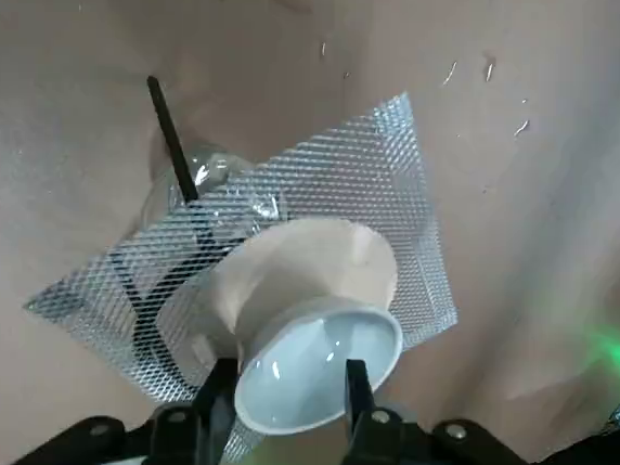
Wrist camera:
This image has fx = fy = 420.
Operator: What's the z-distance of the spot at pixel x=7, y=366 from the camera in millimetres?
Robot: 269 millimetres
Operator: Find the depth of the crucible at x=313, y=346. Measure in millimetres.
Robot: 153 millimetres
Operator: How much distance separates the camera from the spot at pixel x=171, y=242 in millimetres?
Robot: 129 millimetres
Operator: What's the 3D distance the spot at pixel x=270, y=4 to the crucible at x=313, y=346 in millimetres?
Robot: 175 millimetres
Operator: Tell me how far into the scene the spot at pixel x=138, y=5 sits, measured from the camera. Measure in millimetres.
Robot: 199 millimetres
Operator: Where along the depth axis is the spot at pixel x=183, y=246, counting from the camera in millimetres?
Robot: 131 millimetres
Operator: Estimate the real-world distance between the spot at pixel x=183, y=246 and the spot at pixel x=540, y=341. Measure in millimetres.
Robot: 585 millimetres
